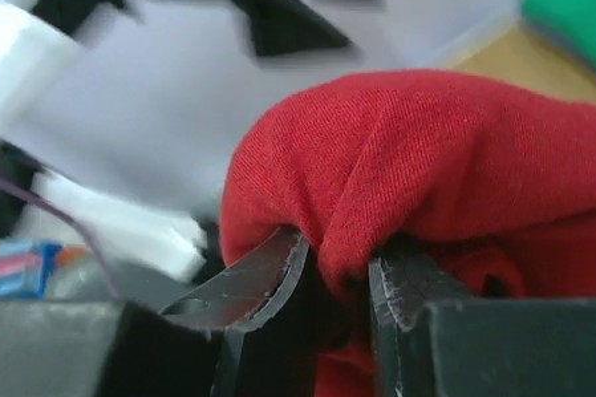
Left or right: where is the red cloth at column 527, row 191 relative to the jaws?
Looks like right.
